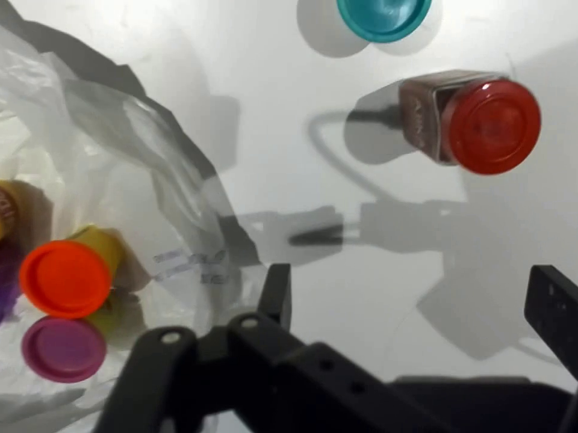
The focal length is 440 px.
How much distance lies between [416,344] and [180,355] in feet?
0.987

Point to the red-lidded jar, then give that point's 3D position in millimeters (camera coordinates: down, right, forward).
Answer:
(491, 125), at (-41, 92, 193)

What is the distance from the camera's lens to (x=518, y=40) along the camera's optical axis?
0.922ft

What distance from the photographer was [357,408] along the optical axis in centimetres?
7.8

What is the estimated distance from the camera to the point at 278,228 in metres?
0.330

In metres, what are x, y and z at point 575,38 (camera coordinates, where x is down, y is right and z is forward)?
(-0.119, 0.190, 0.279)

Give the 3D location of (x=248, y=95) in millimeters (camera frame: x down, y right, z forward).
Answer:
(-81, -26, 298)

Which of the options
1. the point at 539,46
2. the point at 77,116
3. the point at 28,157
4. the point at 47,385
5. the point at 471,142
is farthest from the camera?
the point at 47,385

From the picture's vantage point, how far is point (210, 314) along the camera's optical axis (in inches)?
11.04

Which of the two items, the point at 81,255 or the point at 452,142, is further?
the point at 81,255

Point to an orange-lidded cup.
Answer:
(65, 278)

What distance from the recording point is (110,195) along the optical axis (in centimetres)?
29.9

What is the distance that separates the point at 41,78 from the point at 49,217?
4.56 inches

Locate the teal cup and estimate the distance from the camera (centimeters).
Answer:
(385,18), 22.9 centimeters

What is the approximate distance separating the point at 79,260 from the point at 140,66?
0.421 ft

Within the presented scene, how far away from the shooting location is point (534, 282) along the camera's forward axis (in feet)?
0.485

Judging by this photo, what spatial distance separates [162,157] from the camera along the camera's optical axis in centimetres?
27.9

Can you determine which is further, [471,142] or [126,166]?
[126,166]

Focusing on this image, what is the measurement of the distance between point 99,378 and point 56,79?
0.795ft

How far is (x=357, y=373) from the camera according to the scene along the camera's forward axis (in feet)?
0.288
